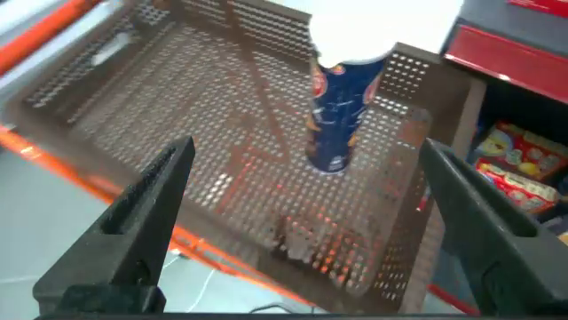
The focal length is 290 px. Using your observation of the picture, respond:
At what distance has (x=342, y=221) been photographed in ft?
1.24

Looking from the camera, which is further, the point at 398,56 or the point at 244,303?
the point at 244,303

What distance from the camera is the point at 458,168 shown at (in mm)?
105

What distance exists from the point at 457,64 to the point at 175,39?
440mm

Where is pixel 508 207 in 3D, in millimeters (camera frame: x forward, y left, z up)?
(87, -67, -13)

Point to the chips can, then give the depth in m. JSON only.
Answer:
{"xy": [336, 107], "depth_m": 0.280}

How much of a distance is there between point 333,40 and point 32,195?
149.8cm

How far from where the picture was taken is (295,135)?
42.9cm

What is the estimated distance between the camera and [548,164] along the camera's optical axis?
0.63 meters

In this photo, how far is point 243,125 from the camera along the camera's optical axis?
43.7 cm

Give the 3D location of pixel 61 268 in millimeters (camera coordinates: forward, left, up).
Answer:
(68, 52, -25)

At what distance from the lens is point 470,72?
385 mm

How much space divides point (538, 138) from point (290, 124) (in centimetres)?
56.3

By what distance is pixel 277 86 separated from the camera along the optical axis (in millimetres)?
462

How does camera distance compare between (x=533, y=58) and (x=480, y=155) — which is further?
(x=480, y=155)

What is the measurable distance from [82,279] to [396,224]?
0.35 meters

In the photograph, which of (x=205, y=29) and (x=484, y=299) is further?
(x=205, y=29)

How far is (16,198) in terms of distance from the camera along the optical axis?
1.23m
